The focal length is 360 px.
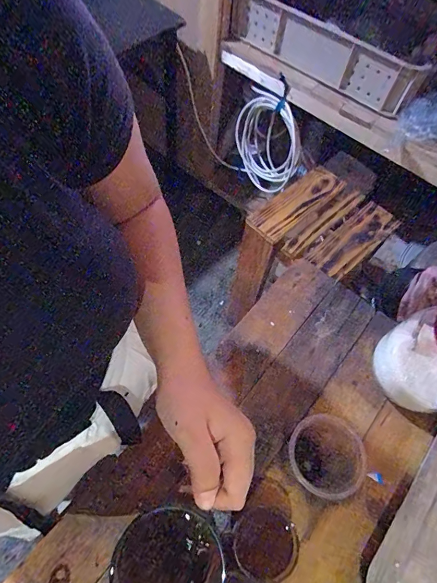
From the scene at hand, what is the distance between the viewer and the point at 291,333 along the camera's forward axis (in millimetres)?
624

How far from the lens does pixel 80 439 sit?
0.373 meters

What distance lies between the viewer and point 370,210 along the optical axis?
0.965 m

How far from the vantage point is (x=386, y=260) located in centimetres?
143.2

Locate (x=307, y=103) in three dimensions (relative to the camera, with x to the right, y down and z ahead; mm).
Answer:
(255, -539, 1046)

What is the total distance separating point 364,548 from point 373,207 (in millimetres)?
763

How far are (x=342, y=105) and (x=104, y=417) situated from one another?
984mm

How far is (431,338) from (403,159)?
67.3 centimetres

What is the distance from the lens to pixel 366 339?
2.021ft

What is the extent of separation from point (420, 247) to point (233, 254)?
72.2 cm

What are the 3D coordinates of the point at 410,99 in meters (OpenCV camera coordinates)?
(0.488, -0.488, 0.929)

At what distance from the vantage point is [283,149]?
3.880 feet

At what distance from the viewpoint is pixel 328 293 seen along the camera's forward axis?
2.189 feet

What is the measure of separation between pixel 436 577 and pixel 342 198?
0.818m

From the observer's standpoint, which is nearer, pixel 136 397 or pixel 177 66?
pixel 136 397

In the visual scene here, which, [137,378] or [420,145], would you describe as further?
[420,145]

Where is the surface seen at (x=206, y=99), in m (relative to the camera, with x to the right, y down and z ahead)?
(-0.040, -0.658, 1.252)

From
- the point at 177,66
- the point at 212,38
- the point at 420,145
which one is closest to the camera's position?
the point at 420,145

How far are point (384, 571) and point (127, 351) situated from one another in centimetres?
43.3

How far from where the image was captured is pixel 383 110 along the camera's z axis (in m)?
0.994

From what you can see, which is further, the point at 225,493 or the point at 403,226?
the point at 403,226

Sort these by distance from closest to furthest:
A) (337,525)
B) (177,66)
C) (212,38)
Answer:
(337,525), (212,38), (177,66)

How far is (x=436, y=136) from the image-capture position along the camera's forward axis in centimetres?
96.3
